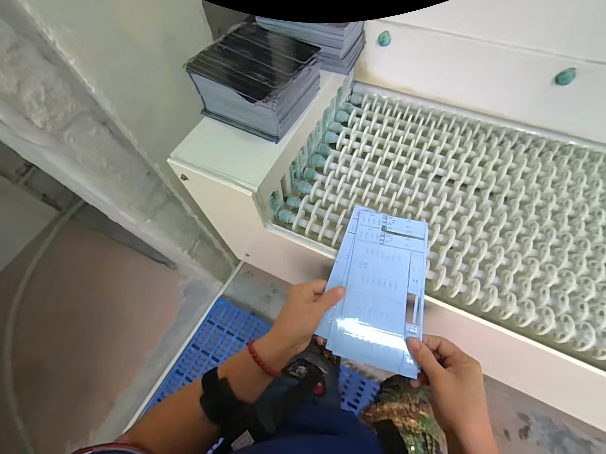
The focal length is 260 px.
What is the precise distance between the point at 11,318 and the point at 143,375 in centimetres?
87.9

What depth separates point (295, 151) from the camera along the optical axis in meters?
0.428

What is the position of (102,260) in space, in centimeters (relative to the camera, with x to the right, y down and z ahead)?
(-127.6, 21.0, 163.6)

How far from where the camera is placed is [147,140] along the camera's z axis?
0.600m

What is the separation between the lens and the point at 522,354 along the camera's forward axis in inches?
28.44

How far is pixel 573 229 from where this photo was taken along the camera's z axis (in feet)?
1.400

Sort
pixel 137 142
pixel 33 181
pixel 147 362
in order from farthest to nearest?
pixel 33 181 → pixel 147 362 → pixel 137 142

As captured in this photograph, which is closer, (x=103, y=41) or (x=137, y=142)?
(x=103, y=41)

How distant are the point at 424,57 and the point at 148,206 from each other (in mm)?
744

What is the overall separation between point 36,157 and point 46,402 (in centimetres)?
150.3

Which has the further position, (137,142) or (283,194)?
(137,142)

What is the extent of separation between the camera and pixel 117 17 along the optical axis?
0.446 meters

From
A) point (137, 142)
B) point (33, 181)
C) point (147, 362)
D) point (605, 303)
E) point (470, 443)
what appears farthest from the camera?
point (33, 181)

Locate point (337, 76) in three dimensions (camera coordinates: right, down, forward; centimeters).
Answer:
(6.7, -28.9, 49.3)

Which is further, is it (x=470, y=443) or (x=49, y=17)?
(x=49, y=17)

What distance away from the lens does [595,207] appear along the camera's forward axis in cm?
44.1

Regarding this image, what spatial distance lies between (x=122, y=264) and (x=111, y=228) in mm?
250

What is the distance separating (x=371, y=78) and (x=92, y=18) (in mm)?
517

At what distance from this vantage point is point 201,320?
127.0 centimetres

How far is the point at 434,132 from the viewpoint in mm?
524

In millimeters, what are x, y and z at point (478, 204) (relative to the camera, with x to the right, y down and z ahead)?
(310, -40, 453)

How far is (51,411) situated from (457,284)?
1953 mm

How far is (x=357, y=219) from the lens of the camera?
1.381ft
